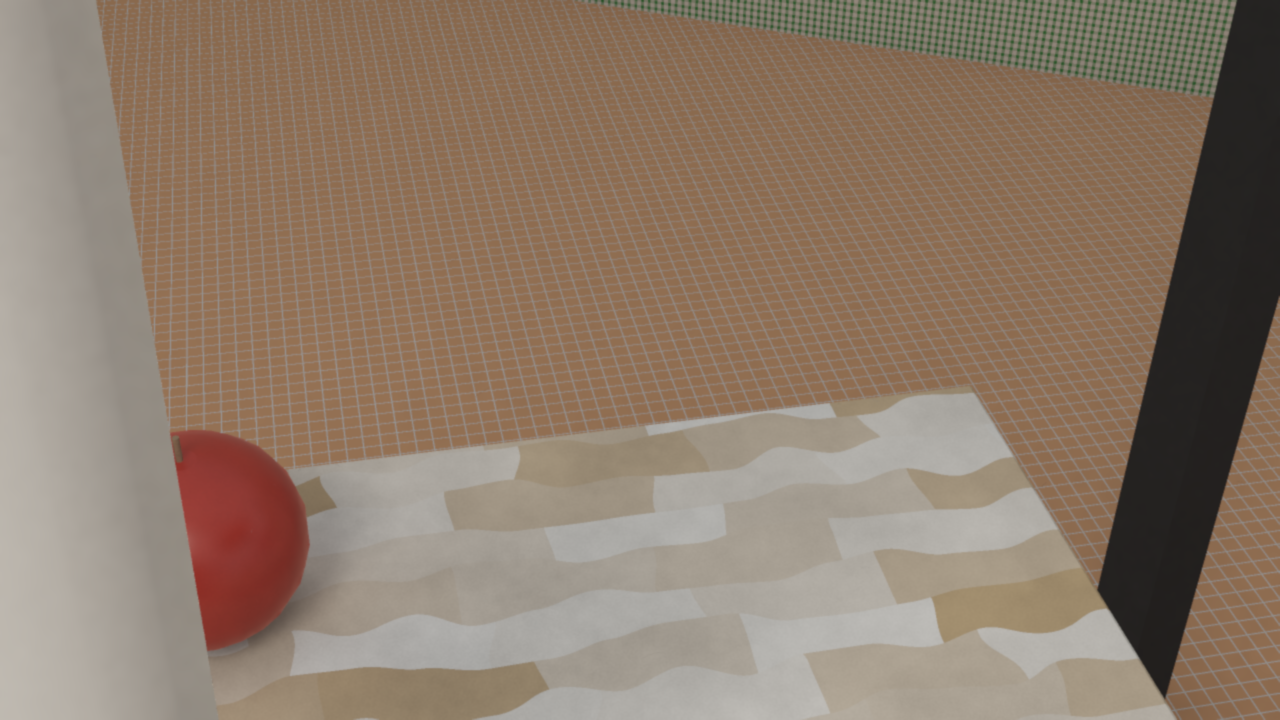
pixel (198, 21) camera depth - 2.82m
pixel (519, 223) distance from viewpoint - 2.31m
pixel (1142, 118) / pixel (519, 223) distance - 0.99m
